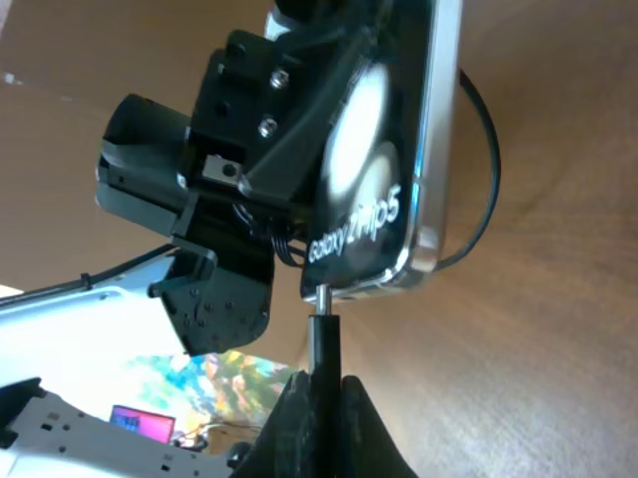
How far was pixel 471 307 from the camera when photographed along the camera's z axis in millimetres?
408

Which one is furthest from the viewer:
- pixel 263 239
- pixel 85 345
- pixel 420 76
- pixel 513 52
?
pixel 513 52

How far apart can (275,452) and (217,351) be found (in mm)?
250

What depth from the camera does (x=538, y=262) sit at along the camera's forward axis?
0.336m

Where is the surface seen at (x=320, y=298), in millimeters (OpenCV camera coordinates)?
(1, 15, 107)

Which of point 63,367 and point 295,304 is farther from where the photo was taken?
point 295,304

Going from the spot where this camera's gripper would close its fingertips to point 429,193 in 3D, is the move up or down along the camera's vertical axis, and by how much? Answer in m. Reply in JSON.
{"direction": "up", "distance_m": 0.043}

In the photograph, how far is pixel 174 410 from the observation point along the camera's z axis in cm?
250.2

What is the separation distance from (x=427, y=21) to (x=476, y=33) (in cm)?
59.7

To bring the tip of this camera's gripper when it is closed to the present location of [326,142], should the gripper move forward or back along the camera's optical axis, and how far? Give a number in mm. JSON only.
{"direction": "forward", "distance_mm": 49}

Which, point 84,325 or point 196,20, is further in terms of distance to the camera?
point 196,20

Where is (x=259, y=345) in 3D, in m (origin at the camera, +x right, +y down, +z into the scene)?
(-0.134, 0.245, 0.995)

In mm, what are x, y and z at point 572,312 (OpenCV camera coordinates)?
(175, 51, 290)

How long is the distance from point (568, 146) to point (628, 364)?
0.600 feet

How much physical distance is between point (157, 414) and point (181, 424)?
15.4 centimetres

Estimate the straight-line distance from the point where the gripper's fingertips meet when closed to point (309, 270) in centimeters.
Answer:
4.5

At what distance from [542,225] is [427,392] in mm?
203

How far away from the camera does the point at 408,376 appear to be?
1.576ft

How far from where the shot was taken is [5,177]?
2.866 feet

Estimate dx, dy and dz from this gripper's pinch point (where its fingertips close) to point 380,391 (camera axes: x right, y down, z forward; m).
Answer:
(0.074, 0.155, 0.440)

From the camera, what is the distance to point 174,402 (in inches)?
98.60

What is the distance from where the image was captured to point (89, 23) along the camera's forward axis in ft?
2.792

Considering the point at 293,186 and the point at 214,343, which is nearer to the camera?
the point at 293,186

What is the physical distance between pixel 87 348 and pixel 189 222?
4.89 inches

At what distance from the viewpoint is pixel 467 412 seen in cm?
36.5

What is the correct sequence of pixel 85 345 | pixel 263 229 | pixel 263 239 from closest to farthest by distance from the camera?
pixel 263 229
pixel 263 239
pixel 85 345

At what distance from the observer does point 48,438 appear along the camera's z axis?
1.162ft
